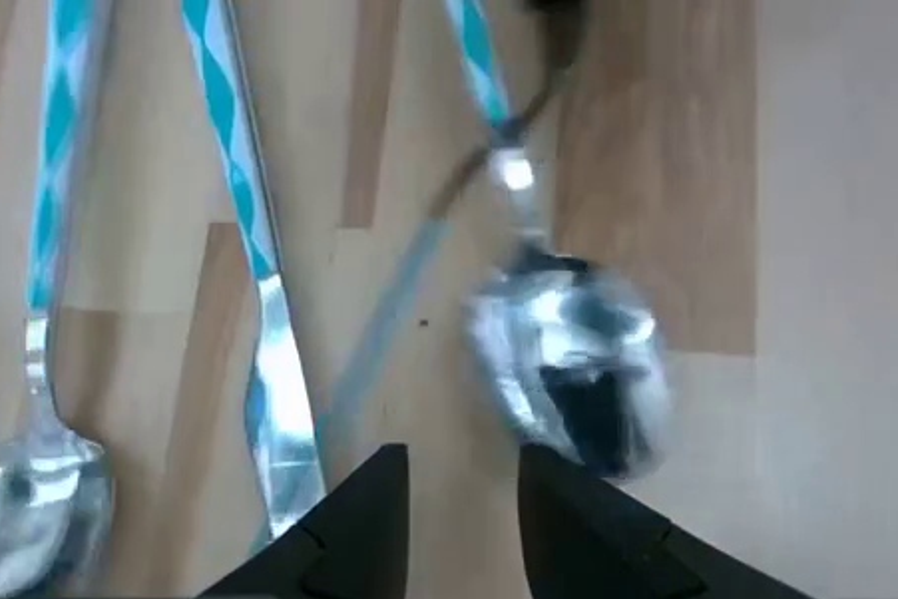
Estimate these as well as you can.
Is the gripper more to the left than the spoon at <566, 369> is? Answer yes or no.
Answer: Yes
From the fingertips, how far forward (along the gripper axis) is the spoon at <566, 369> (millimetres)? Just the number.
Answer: 27
